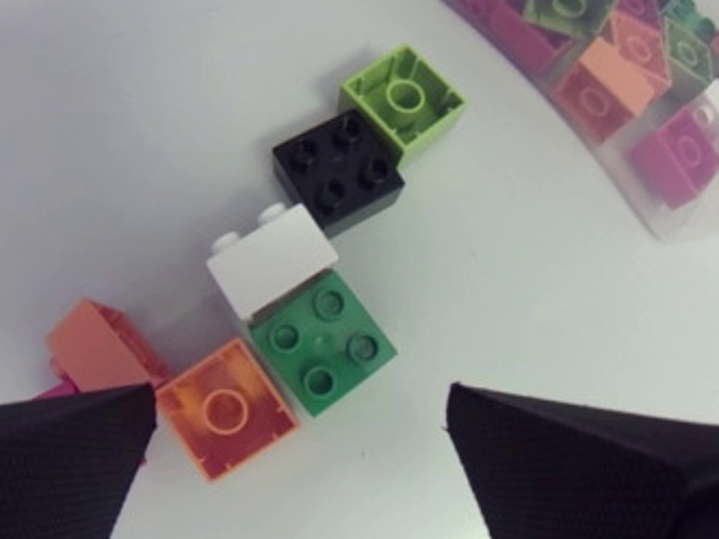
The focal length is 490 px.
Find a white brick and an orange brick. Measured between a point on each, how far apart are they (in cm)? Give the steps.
White brick: pixel (273, 256), depth ≈ 13.4 cm
Orange brick: pixel (224, 408), depth ≈ 13.8 cm
Offset across the image ≈ 4.6 cm
Depth offset = 13.8 − 13.4 = 0.4 cm
Distance = √(offset across the image² + depth offset²) = √(4.6² + 0.4²) = 4.6 cm
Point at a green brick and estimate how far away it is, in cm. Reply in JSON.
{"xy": [323, 340], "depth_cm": 14.1}
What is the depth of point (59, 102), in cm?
17.6
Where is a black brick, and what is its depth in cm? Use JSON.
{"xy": [338, 165], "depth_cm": 15.3}
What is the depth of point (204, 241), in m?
0.166
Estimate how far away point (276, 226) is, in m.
0.135
